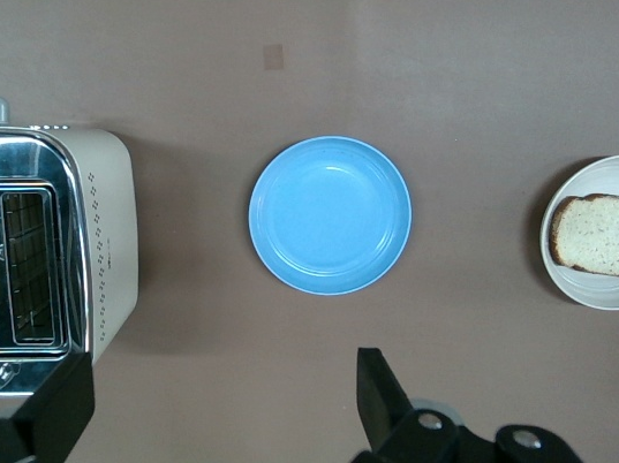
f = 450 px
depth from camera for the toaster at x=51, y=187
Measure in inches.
15.0 in.
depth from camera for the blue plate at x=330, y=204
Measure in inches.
21.9 in.
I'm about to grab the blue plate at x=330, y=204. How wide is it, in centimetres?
19.7 cm.
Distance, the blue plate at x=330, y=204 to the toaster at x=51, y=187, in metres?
0.321 m.
